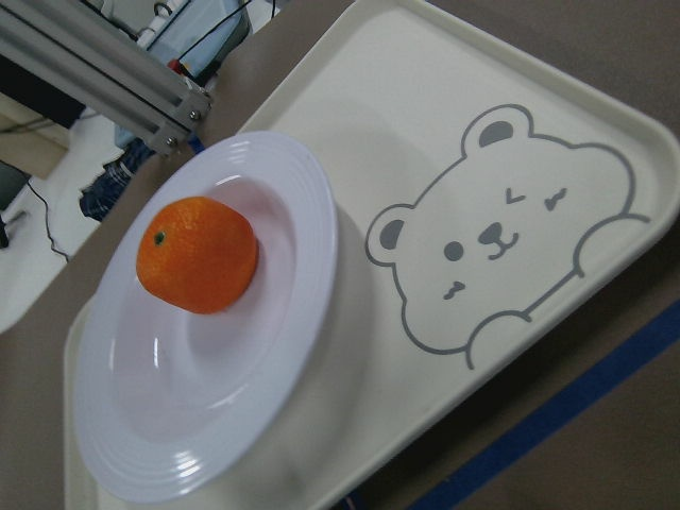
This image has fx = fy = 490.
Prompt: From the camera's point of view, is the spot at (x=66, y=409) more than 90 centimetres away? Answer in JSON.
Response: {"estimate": false}

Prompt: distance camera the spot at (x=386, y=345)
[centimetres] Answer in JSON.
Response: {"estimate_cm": 23.1}

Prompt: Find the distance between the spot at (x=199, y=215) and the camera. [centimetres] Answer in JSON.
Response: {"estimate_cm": 27.4}

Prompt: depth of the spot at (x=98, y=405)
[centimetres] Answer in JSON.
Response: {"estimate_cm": 30.1}

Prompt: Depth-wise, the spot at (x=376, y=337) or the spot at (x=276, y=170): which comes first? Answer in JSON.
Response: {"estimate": "spot at (x=376, y=337)"}

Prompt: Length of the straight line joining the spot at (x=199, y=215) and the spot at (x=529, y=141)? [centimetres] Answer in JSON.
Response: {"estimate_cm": 17.6}

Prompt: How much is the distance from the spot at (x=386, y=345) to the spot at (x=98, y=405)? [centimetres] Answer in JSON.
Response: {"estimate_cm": 19.1}

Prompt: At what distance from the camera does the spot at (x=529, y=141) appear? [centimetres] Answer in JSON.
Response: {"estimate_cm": 22.7}

